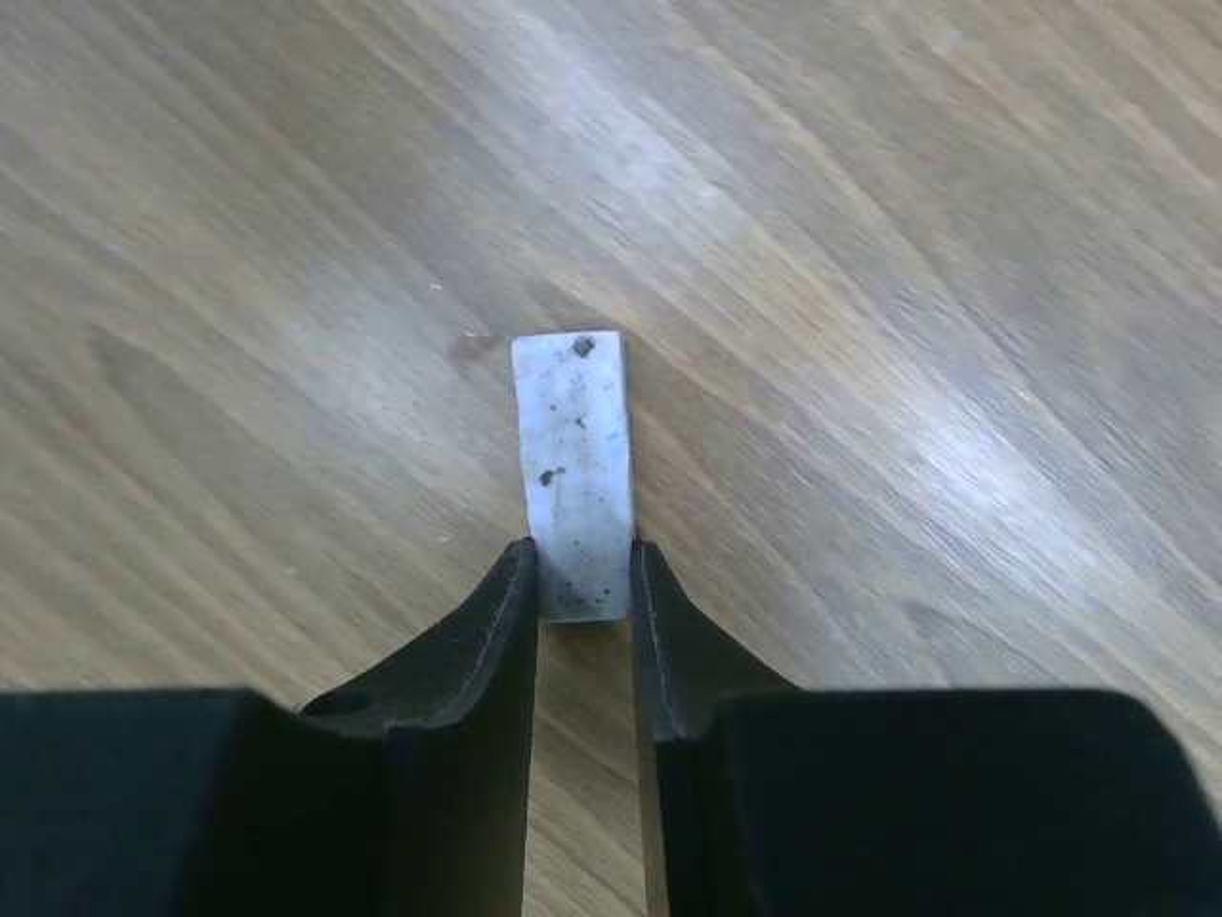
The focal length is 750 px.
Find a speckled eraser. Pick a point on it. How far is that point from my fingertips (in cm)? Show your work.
Where the fingertips would meet: at (585, 561), depth ≈ 14.9 cm
Speckled eraser: at (569, 381), depth ≈ 13.8 cm
Ahead = object depth − fingertip depth = 13.8 − 14.9 = -1.1 cm
Right of the fingertips ≈ -0.2 cm
Down from the fingertips ≈ -3.5 cm
Total distance = √(ahead² + right² + down²) = √((-1.1)² + (-0.2)² + (-3.5)²) = 3.7 cm
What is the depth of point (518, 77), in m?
0.14
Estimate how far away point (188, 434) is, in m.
0.15
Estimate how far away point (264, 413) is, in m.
0.15
